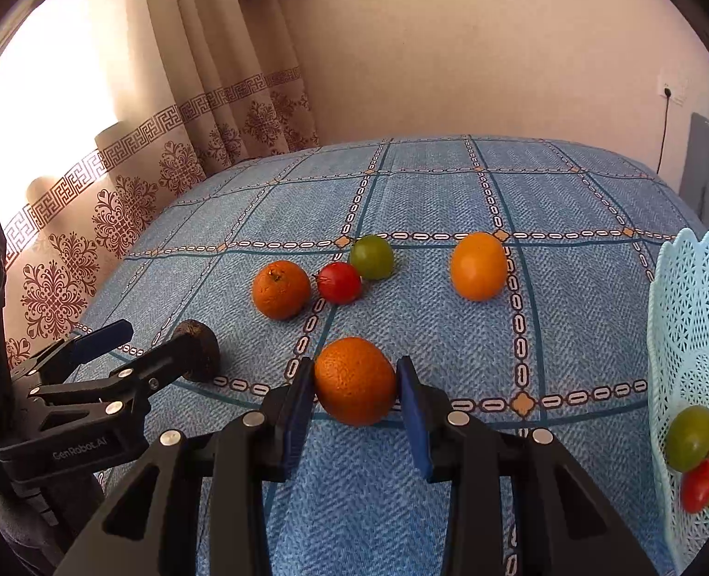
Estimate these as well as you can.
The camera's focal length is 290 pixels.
- point (166, 370) distance from lens (mm): 107
- true distance point (556, 171) to point (493, 408) (mm): 286
- camera-to-point (274, 425) distance (mm): 77
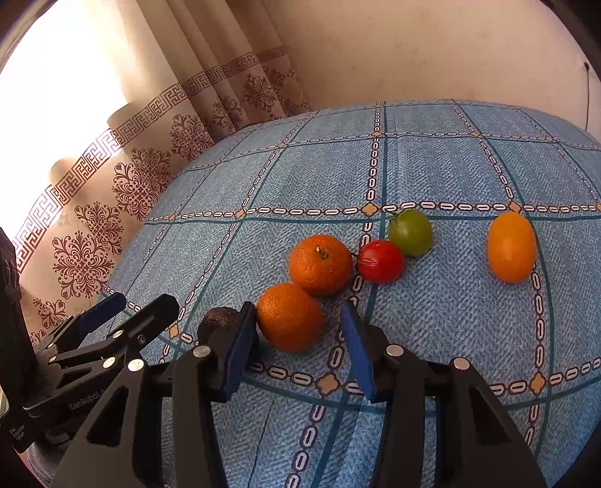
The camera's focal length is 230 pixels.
- point (142, 337) distance from lens (mm): 97
- true distance point (399, 154) to point (204, 232) (mm): 217
- camera-to-point (216, 427) distance (mm): 107
